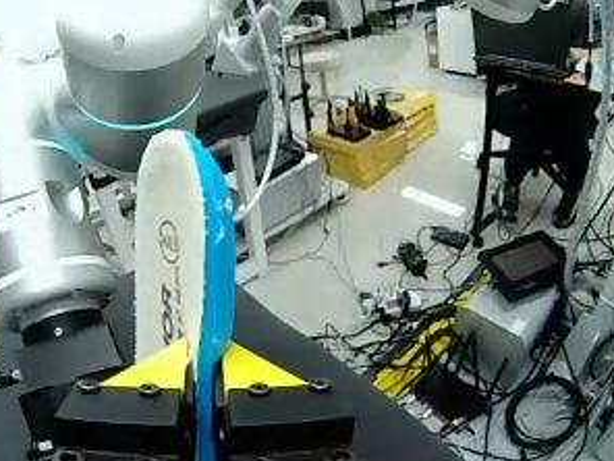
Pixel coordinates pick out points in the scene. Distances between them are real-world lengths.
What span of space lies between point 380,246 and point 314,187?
0.41 metres

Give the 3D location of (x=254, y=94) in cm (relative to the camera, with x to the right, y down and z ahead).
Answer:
(-16.4, -44.2, 137.3)

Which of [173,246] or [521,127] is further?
[521,127]

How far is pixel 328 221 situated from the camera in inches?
81.81

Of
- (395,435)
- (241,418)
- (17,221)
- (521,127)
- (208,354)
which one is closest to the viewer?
(241,418)

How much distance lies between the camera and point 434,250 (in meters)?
1.82

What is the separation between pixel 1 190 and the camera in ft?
0.82

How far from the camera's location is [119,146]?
0.31 meters

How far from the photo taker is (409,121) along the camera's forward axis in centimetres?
251.1

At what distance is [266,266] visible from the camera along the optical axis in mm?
1828

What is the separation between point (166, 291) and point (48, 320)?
17.3 cm

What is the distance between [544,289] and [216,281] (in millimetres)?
1242

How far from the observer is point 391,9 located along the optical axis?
5.93 m

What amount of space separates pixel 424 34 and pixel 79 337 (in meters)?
6.13

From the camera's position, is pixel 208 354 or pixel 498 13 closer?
pixel 208 354

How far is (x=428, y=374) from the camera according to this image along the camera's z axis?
3.919ft

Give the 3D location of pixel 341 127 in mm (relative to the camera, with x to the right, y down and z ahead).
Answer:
(192, -538, 2289)

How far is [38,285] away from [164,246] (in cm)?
16.9

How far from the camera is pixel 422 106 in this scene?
261.7 centimetres

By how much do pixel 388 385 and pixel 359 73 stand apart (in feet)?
11.41

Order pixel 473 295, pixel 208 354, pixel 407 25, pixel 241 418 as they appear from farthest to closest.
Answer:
1. pixel 407 25
2. pixel 473 295
3. pixel 208 354
4. pixel 241 418

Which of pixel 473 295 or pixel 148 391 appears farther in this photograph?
pixel 473 295

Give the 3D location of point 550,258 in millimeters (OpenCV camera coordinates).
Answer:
(718, 97, 1138)
